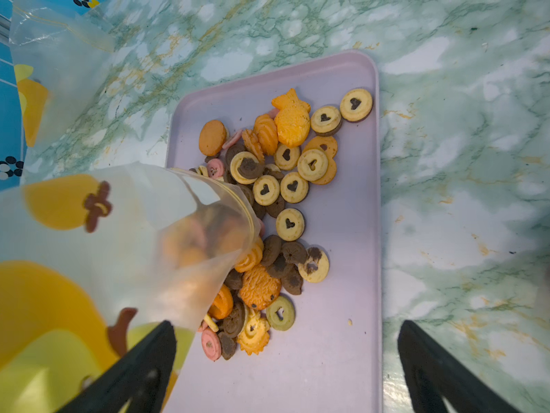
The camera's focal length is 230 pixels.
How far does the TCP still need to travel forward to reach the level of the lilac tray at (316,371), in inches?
about 2.3 inches
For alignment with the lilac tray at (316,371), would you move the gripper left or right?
right
